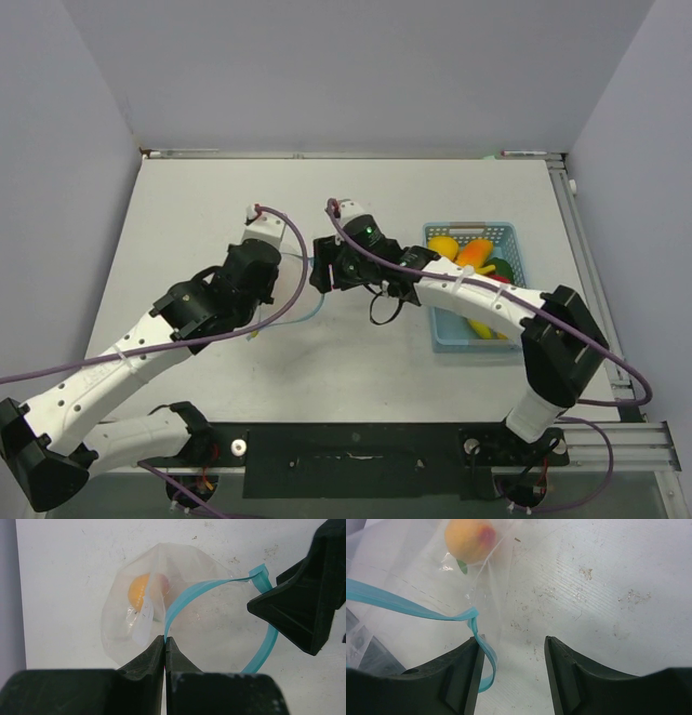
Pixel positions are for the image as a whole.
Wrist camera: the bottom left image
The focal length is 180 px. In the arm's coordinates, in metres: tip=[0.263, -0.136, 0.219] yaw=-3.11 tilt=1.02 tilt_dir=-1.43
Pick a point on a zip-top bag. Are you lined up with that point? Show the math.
Zip-top bag: at (122, 625)
Going straight down, the gripper lands at: (188, 640)
Offset right in the image ≈ -0.142 m
Offset up in the image ≈ 0.031 m
Image right, in the arm's axes = (cos(yaw), sin(yaw)) = (cos(-3.11), sin(-3.11)) = (-1.000, -0.032)
Image up, in the arm's axes = (-sin(yaw), cos(yaw)) = (0.032, -1.000)
Move = offset right * image right + offset up * image up = -0.142 * (-1.000, -0.032) + 0.031 * (0.032, -1.000) = (0.143, -0.026) m
New position = tip + move = (0.263, -0.136) + (0.143, -0.026) = (0.406, -0.162) m
Length of the move = sqrt(0.143^2 + (-0.026)^2) = 0.145 m
Lined up (within 0.02 m)? 0.145 >= 0.02, so no
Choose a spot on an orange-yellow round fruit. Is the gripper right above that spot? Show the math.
Orange-yellow round fruit: at (138, 592)
Going straight down, the gripper lands at: (188, 640)
Offset right in the image ≈ -0.089 m
Offset up in the image ≈ 0.089 m
Image right, in the arm's axes = (cos(yaw), sin(yaw)) = (cos(-3.11), sin(-3.11)) = (-1.000, -0.032)
Image up, in the arm's axes = (-sin(yaw), cos(yaw)) = (0.032, -1.000)
Move = offset right * image right + offset up * image up = -0.089 * (-1.000, -0.032) + 0.089 * (0.032, -1.000) = (0.092, -0.086) m
New position = tip + move = (0.263, -0.136) + (0.092, -0.086) = (0.355, -0.222) m
Length of the move = sqrt(0.092^2 + (-0.086)^2) = 0.126 m
Lined up (within 0.02 m)? 0.126 >= 0.02, so no
